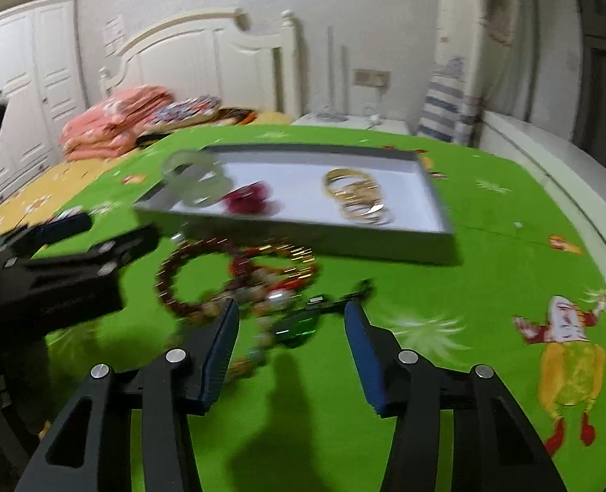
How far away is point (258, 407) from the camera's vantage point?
12.1 cm

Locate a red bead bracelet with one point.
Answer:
(186, 273)

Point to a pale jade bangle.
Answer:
[197,185]

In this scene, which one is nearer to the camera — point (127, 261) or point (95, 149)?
point (127, 261)

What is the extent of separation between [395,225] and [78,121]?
1.794 meters

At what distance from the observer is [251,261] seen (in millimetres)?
208

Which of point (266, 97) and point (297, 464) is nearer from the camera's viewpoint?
point (297, 464)

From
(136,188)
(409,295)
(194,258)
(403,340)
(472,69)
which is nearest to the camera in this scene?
(403,340)

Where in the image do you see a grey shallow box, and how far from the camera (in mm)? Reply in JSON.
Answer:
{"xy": [310, 239], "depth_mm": 201}

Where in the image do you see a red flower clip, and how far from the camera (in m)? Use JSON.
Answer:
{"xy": [248, 198], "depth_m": 0.238}

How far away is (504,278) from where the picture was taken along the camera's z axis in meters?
0.177

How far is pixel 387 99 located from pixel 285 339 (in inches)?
50.74

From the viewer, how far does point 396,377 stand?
66 mm

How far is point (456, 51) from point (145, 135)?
53.28 inches

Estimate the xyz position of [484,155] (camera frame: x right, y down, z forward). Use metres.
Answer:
(0.360, -0.175, 0.411)

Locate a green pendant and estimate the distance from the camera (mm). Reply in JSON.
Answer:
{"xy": [302, 327], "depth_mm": 159}

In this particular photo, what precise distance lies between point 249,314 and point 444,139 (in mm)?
965

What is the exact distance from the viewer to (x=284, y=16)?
0.902 metres

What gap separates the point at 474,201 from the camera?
271 millimetres

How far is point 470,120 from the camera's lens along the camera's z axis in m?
0.604

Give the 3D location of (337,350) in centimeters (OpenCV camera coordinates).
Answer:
(2.1, 6.2, 14.7)

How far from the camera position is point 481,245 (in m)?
0.211
